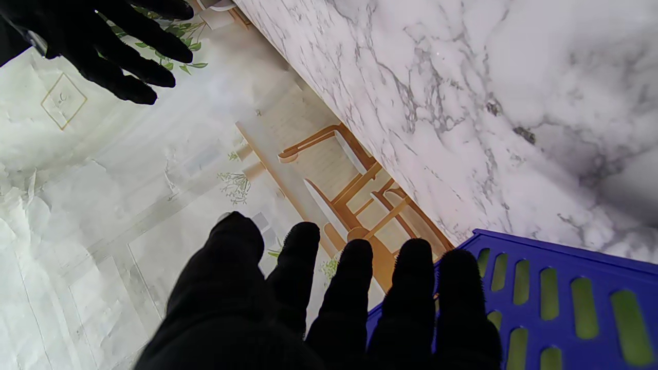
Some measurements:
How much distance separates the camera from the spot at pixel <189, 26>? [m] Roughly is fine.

Its depth is about 0.72 metres.

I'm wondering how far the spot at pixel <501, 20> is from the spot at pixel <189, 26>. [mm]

I'd say 815 millimetres.

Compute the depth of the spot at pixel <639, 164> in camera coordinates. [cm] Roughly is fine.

Depth: 12 centimetres.

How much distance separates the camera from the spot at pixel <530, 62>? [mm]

It's about 130 millimetres away.

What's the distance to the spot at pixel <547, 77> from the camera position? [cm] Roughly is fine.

The depth is 13 centimetres.

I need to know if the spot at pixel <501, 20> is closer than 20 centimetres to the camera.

yep

